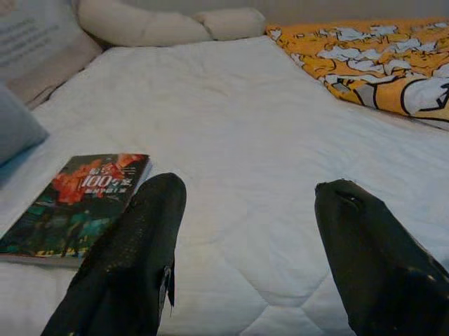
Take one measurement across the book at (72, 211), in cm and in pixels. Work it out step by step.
Actual size ≈ 20.4 cm
Opposite edges: (34, 257), (123, 153)
Apparent size = sqrt((123 - 34)^2 + (257 - 153)^2) = 137 px
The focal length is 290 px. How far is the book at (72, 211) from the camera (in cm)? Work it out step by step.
Distance = focal length * actual size / apparent size = 290 * 20.4 / 137 = 43.2 cm
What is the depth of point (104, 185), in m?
0.421
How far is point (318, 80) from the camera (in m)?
0.746
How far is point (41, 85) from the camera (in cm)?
78.3
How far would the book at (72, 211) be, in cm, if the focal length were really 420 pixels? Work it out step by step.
Distance = focal length * actual size / apparent size = 420 * 20.4 / 137 = 62.5 cm
